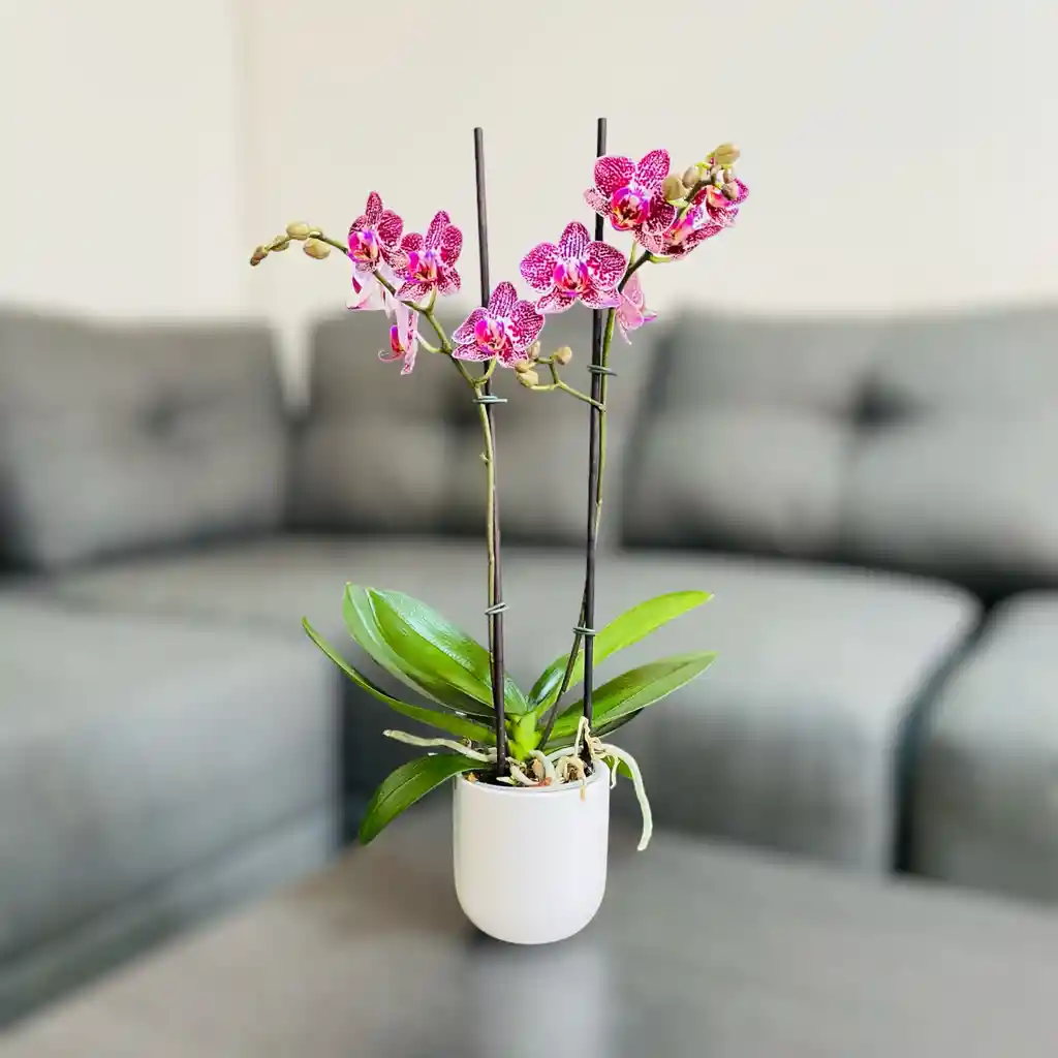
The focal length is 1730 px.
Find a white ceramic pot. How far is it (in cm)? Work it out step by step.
Pixel: (531, 857)
Edges: (485, 931), (597, 761)
Size in the image = √((597 − 485)² + (931 − 761)²) = 204 px
True size ≈ 14.1 cm
Distance from the camera = focal length × true size ÷ size in the image = 1730 × 14.1 ÷ 204 = 119.6 cm
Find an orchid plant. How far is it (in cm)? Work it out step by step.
Pixel: (516, 342)
Edges: (489, 781), (600, 125)
Size in the image = √((600 − 489)² + (781 − 125)²) = 665 px
True size ≈ 45.8 cm
Distance from the camera = focal length × true size ÷ size in the image = 1730 × 45.8 ÷ 665 = 119.1 cm
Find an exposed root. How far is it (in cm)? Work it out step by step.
Pixel: (442, 743)
Edges: (382, 733), (495, 757)
Size in the image = √((495 − 382)² + (757 − 733)²) = 116 px
True size ≈ 8.3 cm
Distance from the camera = focal length × true size ÷ size in the image = 1730 × 8.3 ÷ 116 = 123.8 cm
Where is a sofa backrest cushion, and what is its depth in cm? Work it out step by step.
Pixel: (373, 434)
Edges: (369, 313), (376, 531)
Size in the image = √((376 − 369)² + (531 − 313)²) = 218 px
True size ≈ 34.8 cm
Distance from the camera = focal length × true size ÷ size in the image = 1730 × 34.8 ÷ 218 = 276.2 cm
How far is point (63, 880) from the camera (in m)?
1.570
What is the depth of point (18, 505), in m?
2.320
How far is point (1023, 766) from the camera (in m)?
1.583
